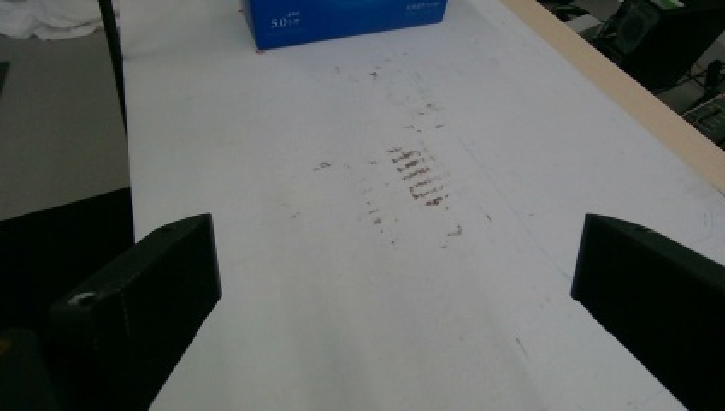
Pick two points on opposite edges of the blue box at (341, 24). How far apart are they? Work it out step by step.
True size ~ 21.7 cm
Endpoints: (248, 24), (421, 24)
Size in the image = 421 - 248 = 173 px
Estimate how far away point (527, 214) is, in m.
0.322
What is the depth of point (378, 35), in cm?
46.5
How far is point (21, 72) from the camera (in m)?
1.366
